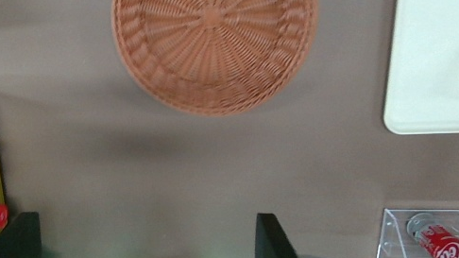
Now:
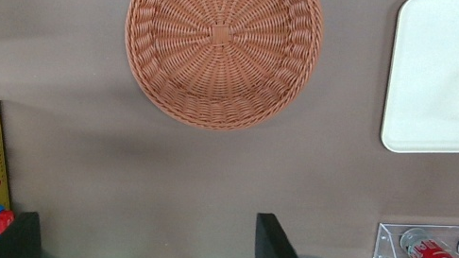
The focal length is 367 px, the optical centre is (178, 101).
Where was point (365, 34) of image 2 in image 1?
[364, 11]
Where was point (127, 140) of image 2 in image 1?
[121, 129]
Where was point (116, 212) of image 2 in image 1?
[112, 203]
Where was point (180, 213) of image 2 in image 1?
[178, 203]
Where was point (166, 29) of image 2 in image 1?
[155, 13]
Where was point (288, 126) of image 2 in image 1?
[286, 110]
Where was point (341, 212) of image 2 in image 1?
[344, 198]
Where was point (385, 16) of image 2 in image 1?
out of view
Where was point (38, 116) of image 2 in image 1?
[28, 108]
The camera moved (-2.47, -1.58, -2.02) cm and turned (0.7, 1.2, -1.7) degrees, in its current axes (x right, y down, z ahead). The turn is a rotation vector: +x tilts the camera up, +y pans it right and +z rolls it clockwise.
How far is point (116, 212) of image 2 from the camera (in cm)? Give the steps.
In image 1: (112, 203)
Lens distortion: small
With the camera's turn undone = (112, 203) rotated by (-0.7, -1.2, 1.7) degrees = (101, 206)
Shift in x = 101 - 116 = -15 px
Pixels from centre = 101 - 178 = -77 px
Depth = (focal length * move right - pixels from centre * move ahead) / shift = (367 * (-2.47) - (-77) * (-2.02)) / (-15) = (-906.49 - 155.54) / (-15) = -1062.03 / (-15) = 70.8 cm
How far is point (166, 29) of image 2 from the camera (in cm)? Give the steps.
In image 1: (155, 13)
Lens distortion: small
With the camera's turn undone = (155, 13) rotated by (-0.7, -1.2, 1.7) degrees = (150, 17)
Shift in x = 150 - 166 = -16 px
Pixels from centre = 150 - 178 = -28 px
Depth = (focal length * move right - pixels from centre * move ahead) / shift = (367 * (-2.47) - (-28) * (-2.02)) / (-16) = (-906.49 - 56.56) / (-16) = -963.05 / (-16) = 60.2 cm
